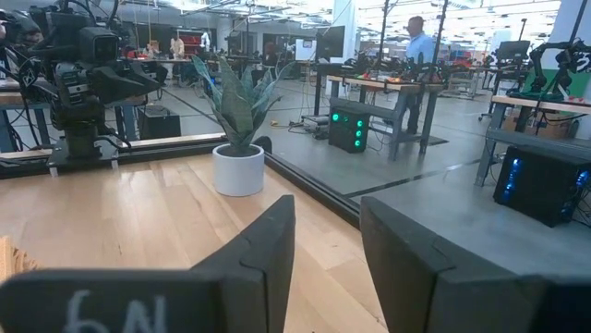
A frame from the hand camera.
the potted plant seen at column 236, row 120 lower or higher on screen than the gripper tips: Higher.
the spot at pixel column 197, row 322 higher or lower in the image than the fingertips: Lower.
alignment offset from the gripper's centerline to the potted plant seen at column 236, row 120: Left: 12 cm, then down: 4 cm.
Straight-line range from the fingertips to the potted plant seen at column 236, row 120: 42 cm.
